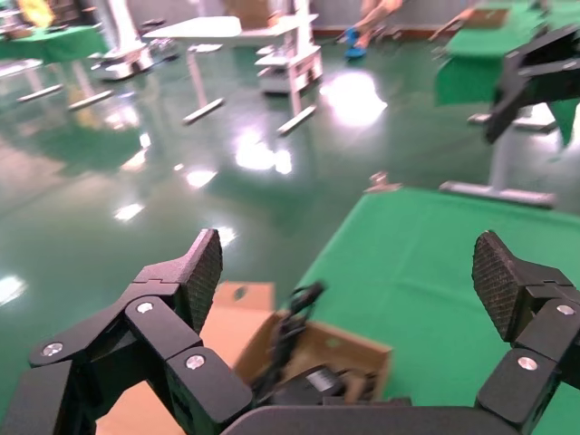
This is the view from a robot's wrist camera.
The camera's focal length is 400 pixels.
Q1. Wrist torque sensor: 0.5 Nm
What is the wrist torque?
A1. The wrist torque reads 0.5 Nm.

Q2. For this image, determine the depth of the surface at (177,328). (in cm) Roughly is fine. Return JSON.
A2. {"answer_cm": 10}

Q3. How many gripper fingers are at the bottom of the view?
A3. There are two gripper fingers.

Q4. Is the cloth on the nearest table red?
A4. No, it's green.

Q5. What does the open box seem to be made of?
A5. It seems to be made of cardboard.

